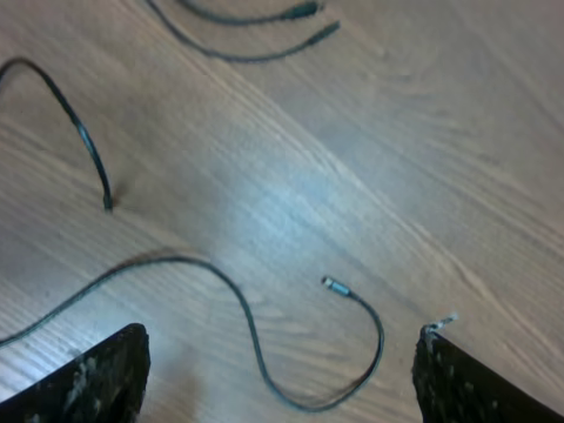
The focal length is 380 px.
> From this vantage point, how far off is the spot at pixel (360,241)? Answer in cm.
40.7
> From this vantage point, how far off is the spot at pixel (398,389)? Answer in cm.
42.9
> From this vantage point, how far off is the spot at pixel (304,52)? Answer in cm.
38.2
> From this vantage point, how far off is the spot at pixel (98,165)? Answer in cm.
34.0
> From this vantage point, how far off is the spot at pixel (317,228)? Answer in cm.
39.6
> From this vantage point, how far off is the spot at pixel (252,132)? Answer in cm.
37.6
